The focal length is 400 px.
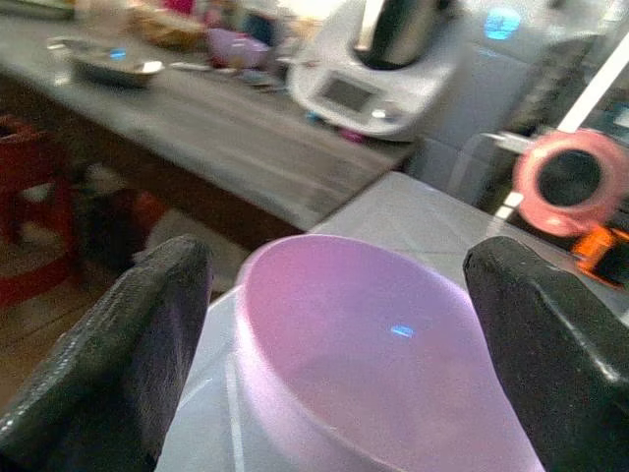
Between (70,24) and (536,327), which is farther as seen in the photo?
(70,24)

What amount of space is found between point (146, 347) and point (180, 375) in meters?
0.02

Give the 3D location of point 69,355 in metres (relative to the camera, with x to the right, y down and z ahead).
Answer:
(-0.035, 0.018, 0.057)

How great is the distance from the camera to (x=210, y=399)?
0.18m

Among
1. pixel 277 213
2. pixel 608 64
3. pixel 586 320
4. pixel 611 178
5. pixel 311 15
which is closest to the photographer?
pixel 586 320

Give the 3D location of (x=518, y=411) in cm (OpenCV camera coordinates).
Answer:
(4.1, 3.6, 7.9)

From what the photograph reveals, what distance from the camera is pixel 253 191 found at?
16.97 inches

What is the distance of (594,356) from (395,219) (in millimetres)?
431

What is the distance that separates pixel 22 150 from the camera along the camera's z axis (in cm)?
83.6

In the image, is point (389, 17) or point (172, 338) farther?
point (389, 17)

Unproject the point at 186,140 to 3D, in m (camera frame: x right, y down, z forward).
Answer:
(-0.149, -0.106, 0.464)

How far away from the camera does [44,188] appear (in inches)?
35.61

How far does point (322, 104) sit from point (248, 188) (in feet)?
1.38

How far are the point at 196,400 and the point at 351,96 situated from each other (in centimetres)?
71.1

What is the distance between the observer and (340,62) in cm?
81.9

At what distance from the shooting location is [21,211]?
3.009 feet

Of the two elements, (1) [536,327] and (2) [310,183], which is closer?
(1) [536,327]

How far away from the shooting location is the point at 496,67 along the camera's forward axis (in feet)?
2.64

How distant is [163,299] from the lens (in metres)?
0.07

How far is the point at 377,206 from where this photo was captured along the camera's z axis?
0.50 metres

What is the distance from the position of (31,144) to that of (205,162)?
2.077ft

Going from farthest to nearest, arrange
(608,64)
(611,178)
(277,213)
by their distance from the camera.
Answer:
(608,64) > (611,178) > (277,213)
